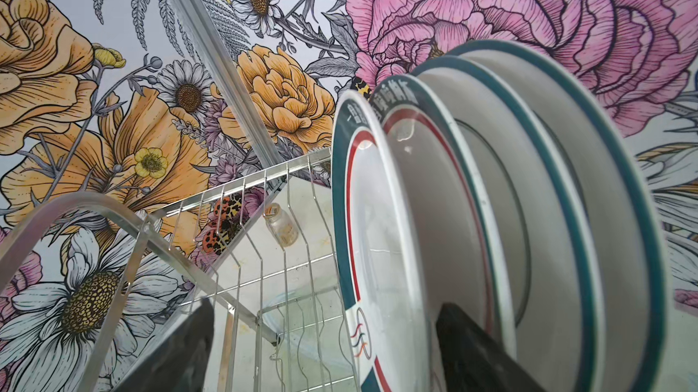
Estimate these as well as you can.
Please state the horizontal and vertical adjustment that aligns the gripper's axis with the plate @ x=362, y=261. Shift 24 mm right and 61 mm down.
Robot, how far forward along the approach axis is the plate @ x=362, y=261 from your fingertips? 83 mm ahead.
